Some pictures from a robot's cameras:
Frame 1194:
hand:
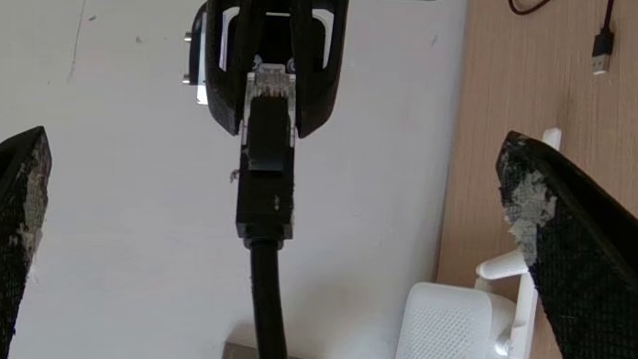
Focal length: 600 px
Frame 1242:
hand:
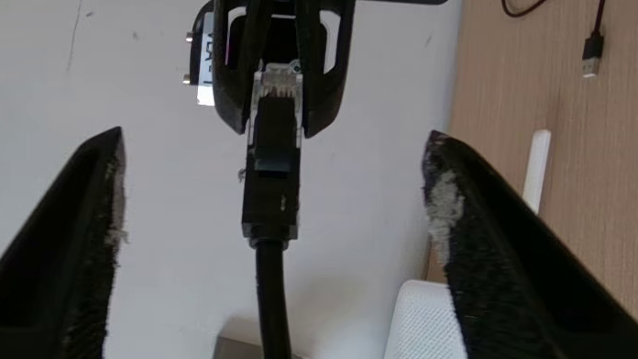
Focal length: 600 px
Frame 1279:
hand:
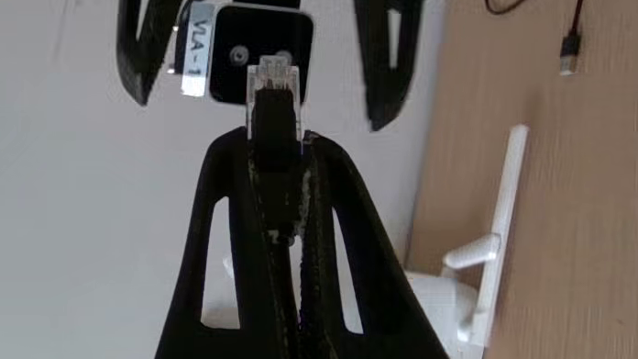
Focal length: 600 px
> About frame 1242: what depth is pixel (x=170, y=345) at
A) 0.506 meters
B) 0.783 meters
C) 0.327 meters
A)
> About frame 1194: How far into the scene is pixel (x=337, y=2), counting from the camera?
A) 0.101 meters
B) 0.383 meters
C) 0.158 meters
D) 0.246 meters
C)
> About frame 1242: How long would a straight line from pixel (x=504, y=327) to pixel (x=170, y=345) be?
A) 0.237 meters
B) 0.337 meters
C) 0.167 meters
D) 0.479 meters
D)
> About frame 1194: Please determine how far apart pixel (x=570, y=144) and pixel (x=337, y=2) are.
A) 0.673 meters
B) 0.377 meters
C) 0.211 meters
B)
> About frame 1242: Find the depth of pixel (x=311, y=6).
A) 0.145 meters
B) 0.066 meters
A)
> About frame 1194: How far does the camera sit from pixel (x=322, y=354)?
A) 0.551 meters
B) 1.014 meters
A)
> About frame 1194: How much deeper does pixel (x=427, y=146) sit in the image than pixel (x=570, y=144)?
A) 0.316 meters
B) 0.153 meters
B)
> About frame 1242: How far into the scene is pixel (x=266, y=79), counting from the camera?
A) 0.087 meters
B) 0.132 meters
B)
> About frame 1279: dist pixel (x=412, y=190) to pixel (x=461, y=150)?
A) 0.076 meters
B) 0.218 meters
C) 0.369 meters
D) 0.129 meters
A)
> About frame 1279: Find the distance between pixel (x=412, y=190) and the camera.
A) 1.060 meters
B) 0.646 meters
B)
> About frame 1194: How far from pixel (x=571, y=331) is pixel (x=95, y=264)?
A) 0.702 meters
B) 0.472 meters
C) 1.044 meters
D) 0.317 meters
B)
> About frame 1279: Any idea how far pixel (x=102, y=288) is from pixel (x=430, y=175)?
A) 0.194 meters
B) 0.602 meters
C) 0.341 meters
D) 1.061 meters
C)
